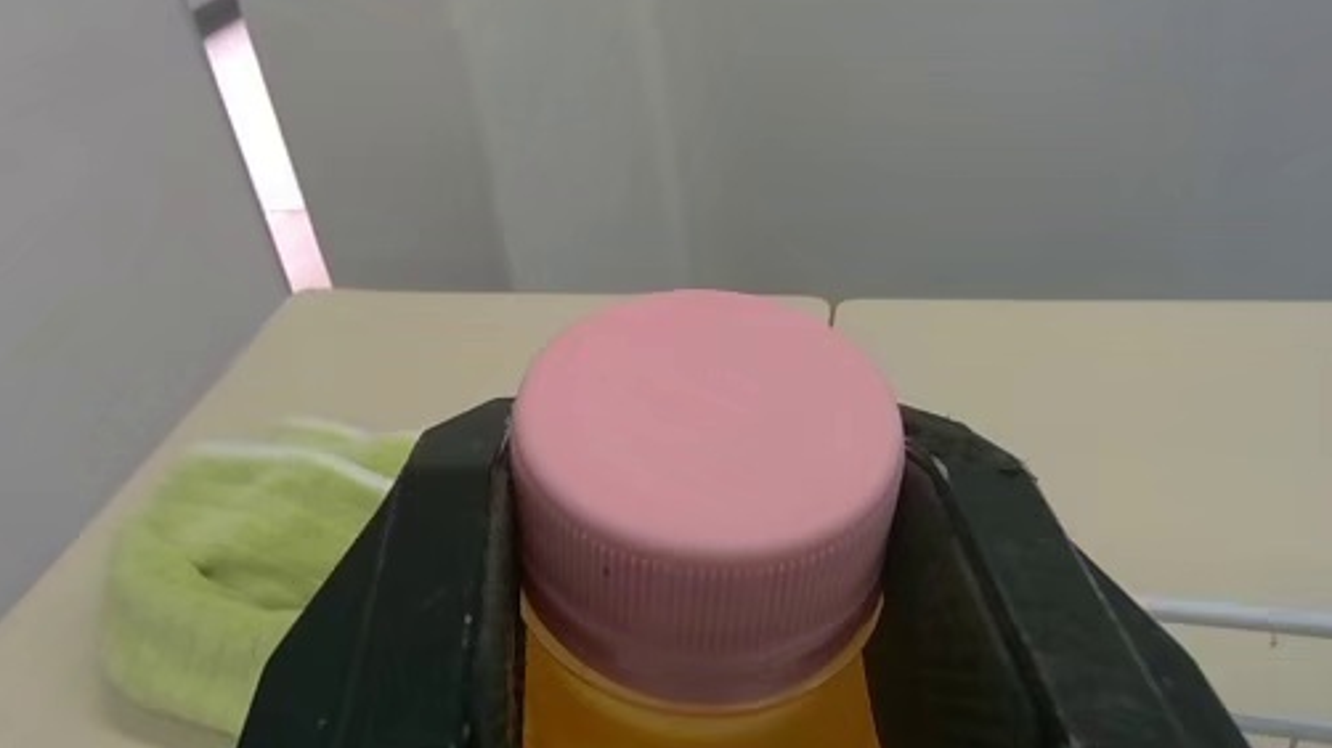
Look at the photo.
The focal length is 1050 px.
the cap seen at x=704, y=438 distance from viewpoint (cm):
8.0
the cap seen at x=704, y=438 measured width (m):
0.028
